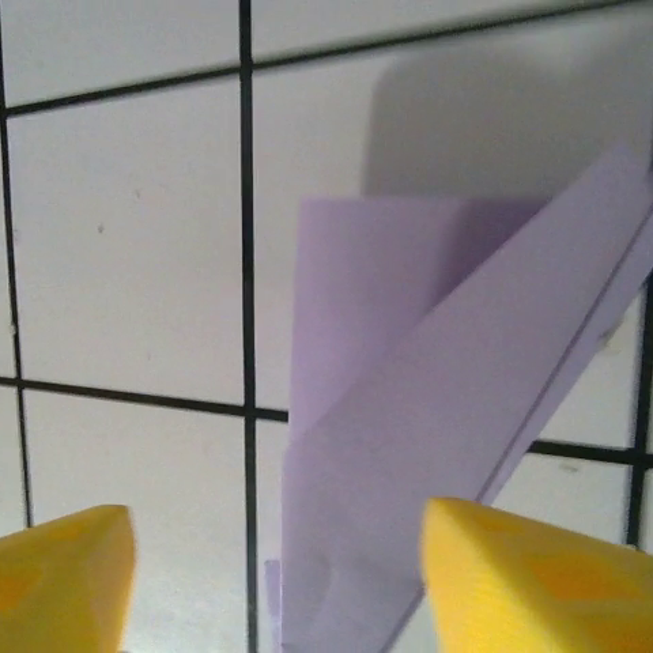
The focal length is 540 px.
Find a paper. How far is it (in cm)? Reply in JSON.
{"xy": [452, 319], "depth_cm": 12.7}
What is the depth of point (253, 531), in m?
0.169
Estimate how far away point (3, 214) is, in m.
0.199
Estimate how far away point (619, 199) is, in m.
0.118
